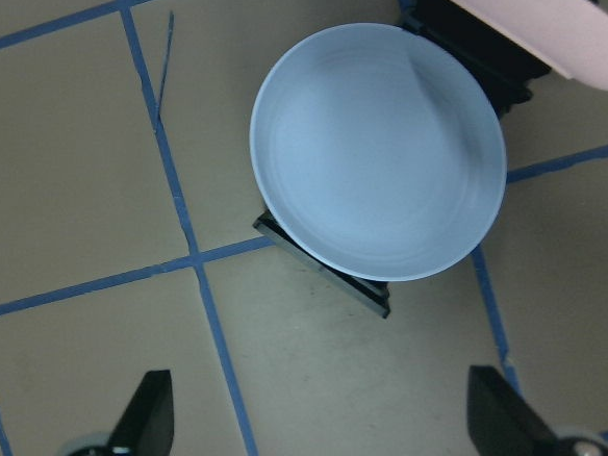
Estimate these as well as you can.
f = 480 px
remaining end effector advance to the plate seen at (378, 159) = 25.5 cm
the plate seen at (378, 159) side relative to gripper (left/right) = Right
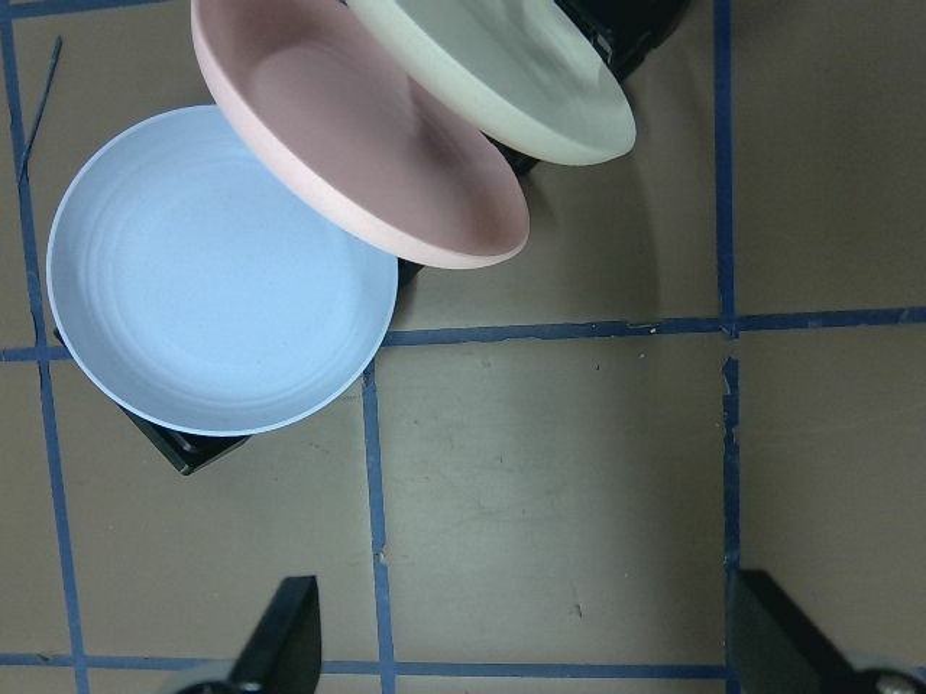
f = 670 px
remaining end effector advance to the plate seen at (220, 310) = 29.0 cm
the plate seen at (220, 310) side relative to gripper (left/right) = Left
